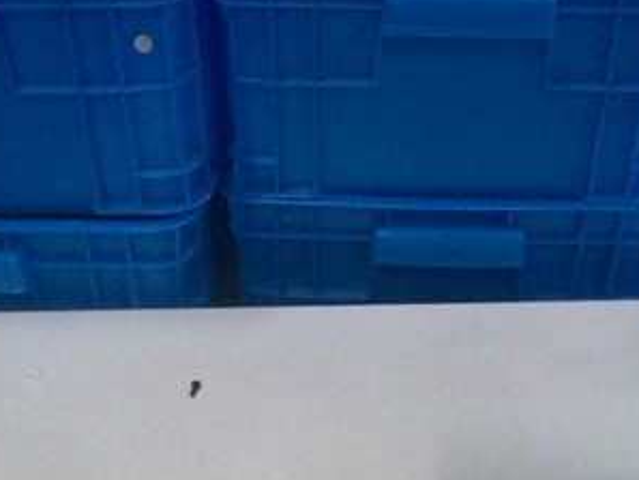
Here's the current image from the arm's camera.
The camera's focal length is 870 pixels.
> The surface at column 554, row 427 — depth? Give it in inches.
18.0 in
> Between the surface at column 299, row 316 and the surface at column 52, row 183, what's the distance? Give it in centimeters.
17.6 cm
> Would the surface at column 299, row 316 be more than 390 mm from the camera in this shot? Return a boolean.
True
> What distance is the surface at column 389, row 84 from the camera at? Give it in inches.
22.3 in
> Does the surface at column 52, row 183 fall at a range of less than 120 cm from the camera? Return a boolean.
True
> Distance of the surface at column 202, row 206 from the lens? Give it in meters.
0.588 m
